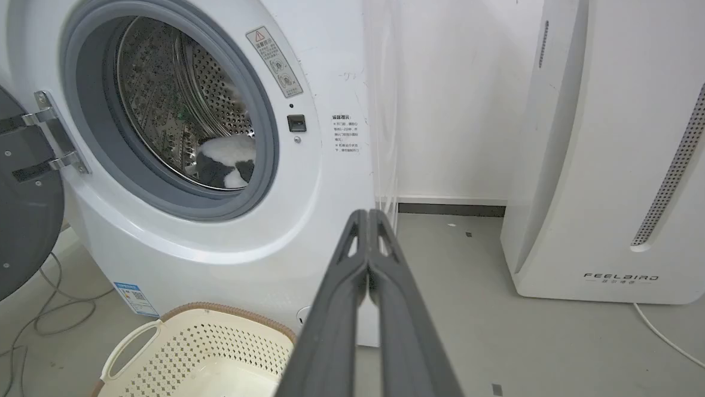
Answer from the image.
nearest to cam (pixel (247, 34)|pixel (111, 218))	Pixel (247, 34).
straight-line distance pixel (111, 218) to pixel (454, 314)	720 millimeters.
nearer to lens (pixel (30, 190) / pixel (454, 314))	Pixel (30, 190).
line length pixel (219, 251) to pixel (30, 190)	296 millimeters.
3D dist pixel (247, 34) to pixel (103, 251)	545 millimeters.
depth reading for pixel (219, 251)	541 millimeters.
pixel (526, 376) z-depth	523 millimeters.
